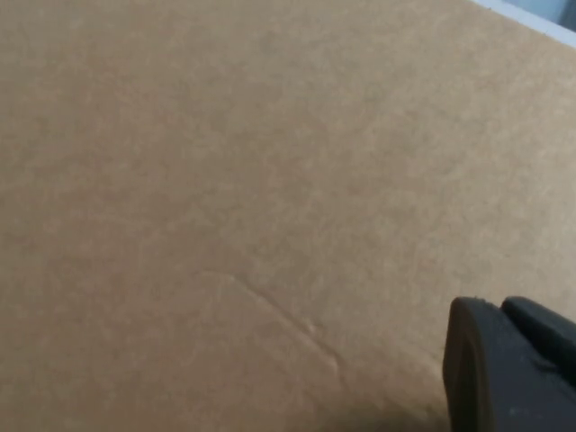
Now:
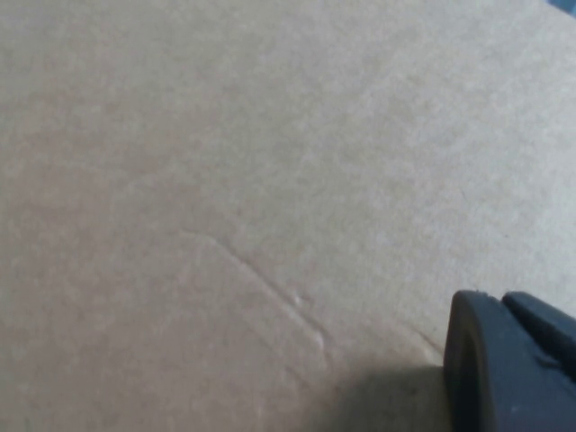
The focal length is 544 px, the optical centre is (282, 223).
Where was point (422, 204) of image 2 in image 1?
[425, 231]
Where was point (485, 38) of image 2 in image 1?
[479, 69]
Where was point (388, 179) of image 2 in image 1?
[392, 209]
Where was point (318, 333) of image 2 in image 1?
[332, 357]
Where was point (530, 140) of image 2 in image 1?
[527, 163]
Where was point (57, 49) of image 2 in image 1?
[85, 114]
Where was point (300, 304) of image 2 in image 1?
[314, 331]
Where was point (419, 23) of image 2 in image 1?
[415, 61]
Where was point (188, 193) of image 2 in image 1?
[208, 235]
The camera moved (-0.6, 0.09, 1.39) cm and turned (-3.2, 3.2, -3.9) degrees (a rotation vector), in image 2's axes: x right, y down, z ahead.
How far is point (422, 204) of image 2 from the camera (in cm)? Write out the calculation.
Same point in image 1: (425, 231)
Lens distortion: small
Without the rotation = (425, 231) rotated by (3.2, -3.2, 3.9) degrees = (393, 209)
Shift in x = 393 - 422 = -29 px
Pixels from centre = 393 - 282 = 111 px
Depth = (focal length × move right - pixels from centre × move ahead) / shift = (544 × (-0.6) - 111 × 1.39) / (-29) = (-326.4 - 154.29) / (-29) = -480.69 / (-29) = 16.6 cm
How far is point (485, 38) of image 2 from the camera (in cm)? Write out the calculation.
Same point in image 1: (479, 69)
Lens distortion: small
Without the rotation = (479, 69) rotated by (3.2, -3.2, 3.9) degrees = (459, 52)
Shift in x = 459 - 485 = -26 px
Pixels from centre = 459 - 282 = 177 px
Depth = (focal length × move right - pixels from centre × move ahead) / shift = (544 × (-0.6) - 177 × 1.39) / (-26) = (-326.4 - 246.03) / (-26) = -572.43 / (-26) = 22.0 cm
